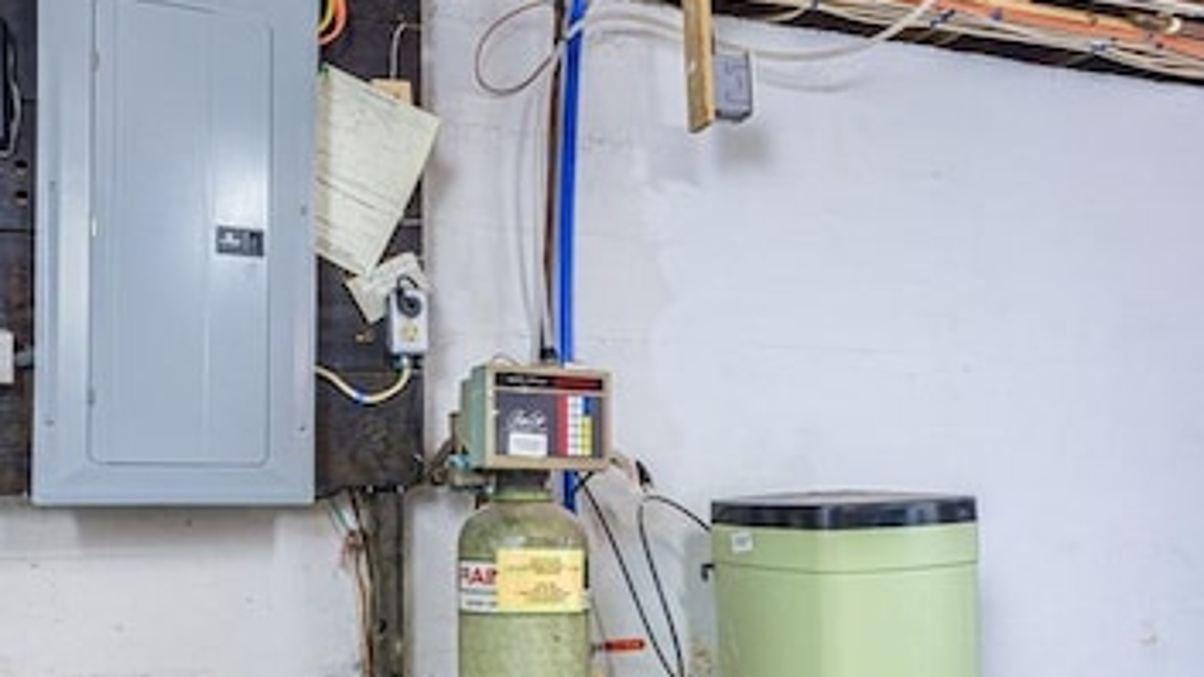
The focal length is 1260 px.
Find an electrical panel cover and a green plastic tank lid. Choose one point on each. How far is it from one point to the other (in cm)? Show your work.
Electrical panel cover: at (176, 203), depth ≈ 173.9 cm
Green plastic tank lid: at (843, 511), depth ≈ 180.9 cm
Gap in the image plane ≈ 103.6 cm
Depth gap = 180.9 - 173.9 = 7.0 cm
Total distance = √(gap in the image plane² + depth gap²) = √(103.6² + 7.0²) = 103.8 cm
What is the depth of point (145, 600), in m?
1.90
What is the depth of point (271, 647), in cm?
196.5
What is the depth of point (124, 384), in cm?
172.6
